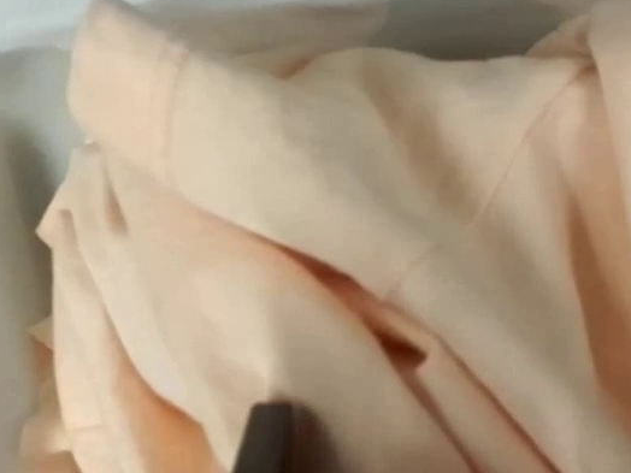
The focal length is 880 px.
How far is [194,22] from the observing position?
0.18 metres

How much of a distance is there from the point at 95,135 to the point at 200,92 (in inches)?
0.95

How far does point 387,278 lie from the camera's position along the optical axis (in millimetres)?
159

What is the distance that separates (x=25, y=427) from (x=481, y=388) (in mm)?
210

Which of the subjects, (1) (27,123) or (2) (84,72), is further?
(1) (27,123)

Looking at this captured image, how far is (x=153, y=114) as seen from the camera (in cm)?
16.6

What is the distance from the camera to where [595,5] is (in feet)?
0.58

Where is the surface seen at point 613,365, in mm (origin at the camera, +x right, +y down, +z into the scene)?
(57, 25, 165)

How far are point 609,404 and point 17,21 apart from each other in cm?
13.9

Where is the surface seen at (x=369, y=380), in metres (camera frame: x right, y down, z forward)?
(0.010, 0.026, 0.157)

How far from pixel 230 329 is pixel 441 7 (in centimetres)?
7.7

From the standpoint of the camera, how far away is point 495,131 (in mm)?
173

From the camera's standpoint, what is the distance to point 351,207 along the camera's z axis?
0.16 meters

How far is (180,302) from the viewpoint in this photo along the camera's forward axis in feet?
0.57

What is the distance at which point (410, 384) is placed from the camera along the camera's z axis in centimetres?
16.0

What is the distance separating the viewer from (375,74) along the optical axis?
0.18 metres

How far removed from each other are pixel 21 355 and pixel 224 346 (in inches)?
6.91

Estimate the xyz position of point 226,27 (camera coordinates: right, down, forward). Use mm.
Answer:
(-17, -41, 181)

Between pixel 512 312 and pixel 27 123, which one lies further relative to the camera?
pixel 27 123

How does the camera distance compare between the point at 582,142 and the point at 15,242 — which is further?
the point at 15,242

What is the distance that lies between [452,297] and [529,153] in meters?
0.04
